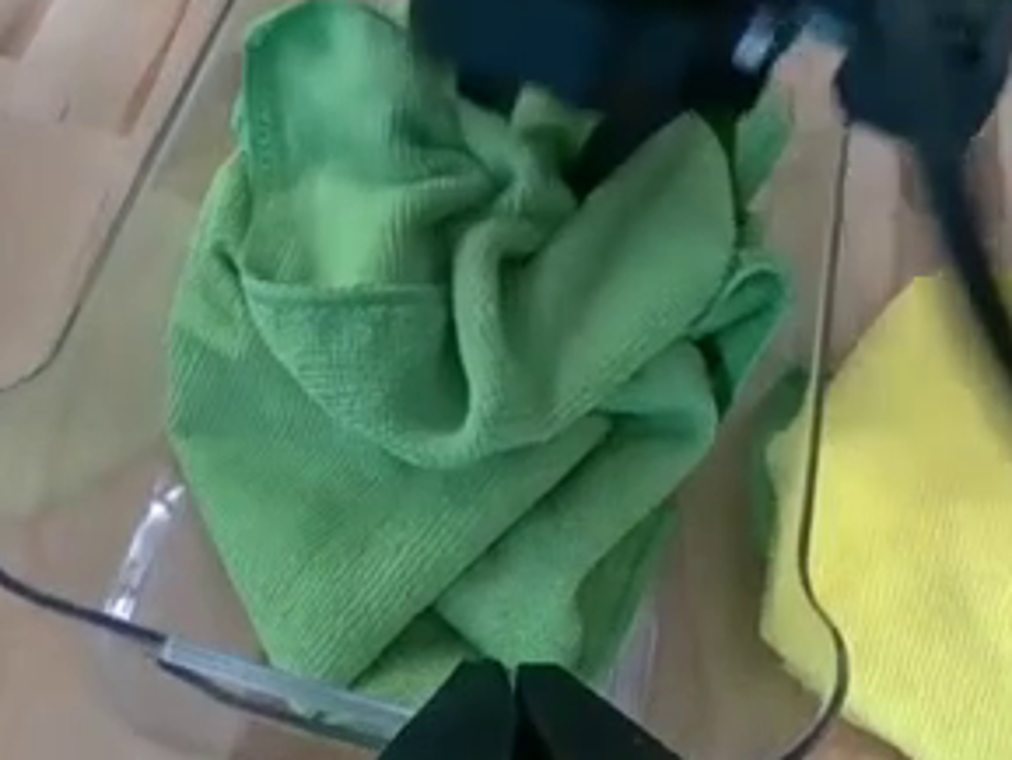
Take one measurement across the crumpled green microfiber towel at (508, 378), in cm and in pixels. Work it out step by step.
Physical size ≈ 14.6 cm
Opposite edges: (172, 304), (719, 426)
Size in the image = √((719 - 172)² + (426 - 304)²) = 560 px
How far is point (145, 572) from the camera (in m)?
0.308
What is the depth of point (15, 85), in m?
0.382
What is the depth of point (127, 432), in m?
0.327
